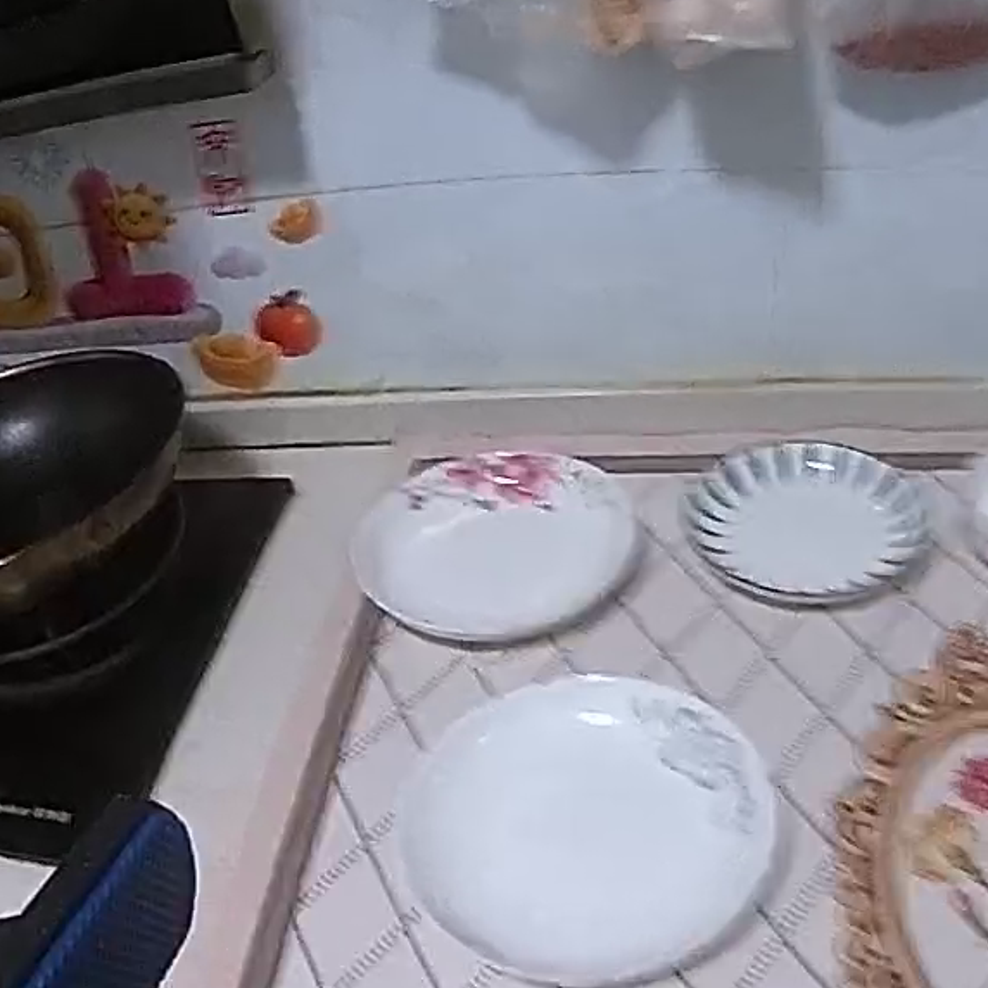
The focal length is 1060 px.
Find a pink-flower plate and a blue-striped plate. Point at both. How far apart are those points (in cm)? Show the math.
Pink-flower plate: at (496, 544), depth: about 79.5 cm
Blue-striped plate: at (810, 519), depth: about 79.4 cm
Gap across the image: about 23.8 cm
Depth gap = 79.5 - 79.4 = 0.1 cm
Distance = sqrt(gap across the image^2 + depth gap^2) = sqrt(23.8^2 + 0.1^2) = 23.8 cm
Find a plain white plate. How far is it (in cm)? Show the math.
Position in the image: (586, 829)
Edges: (406, 879), (774, 787)
Apparent size = sqrt((774 - 406)^2 + (879 - 787)^2) = 379 px
True size: about 21.2 cm
Distance = focal length * true size / apparent size = 1060 * 21.2 / 379 = 59.3 cm
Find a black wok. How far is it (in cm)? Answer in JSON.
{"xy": [4, 493], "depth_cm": 76.0}
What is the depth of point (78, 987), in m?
0.09
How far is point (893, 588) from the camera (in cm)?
73.0
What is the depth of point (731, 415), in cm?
88.3
